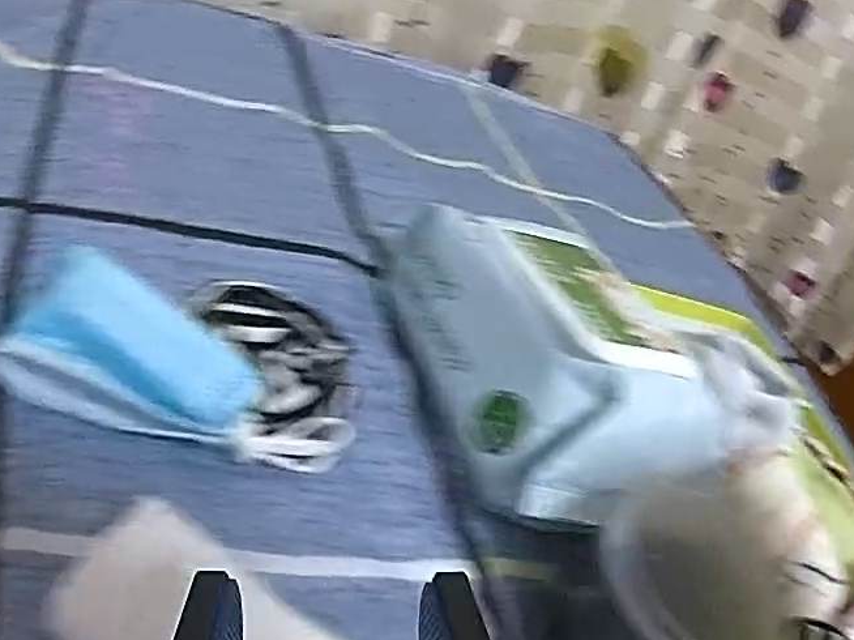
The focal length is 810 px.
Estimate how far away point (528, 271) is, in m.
0.306
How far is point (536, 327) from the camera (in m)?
0.290
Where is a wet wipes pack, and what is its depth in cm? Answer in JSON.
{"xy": [571, 392], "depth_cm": 27.5}
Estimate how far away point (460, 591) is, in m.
0.114
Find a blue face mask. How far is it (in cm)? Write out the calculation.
Pixel: (106, 350)
Edges: (97, 422), (176, 307)
Apparent size = √((176 − 97)² + (422 − 307)²) = 140 px
Actual size ≈ 4.6 cm
Distance = focal length × actual size / apparent size = 810 × 4.6 / 140 = 26.6 cm
